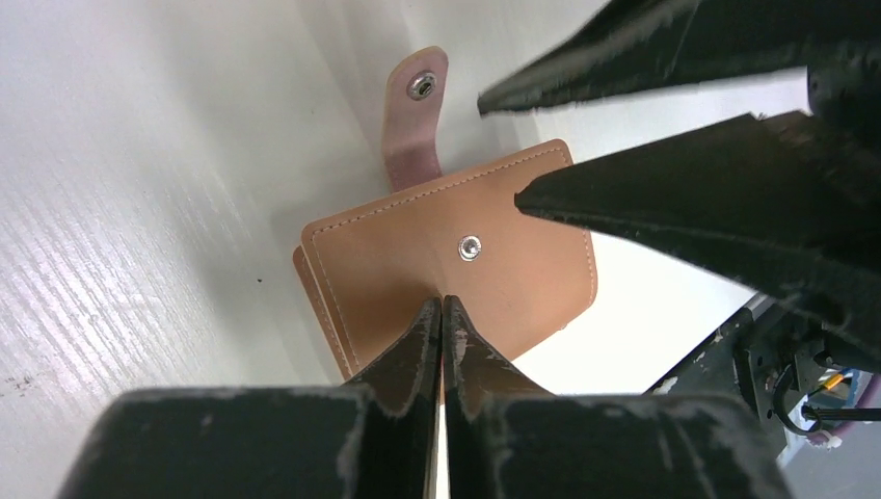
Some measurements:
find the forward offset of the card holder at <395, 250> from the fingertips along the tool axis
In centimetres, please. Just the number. 1.1
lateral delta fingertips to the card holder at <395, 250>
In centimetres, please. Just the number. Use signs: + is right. -1.5
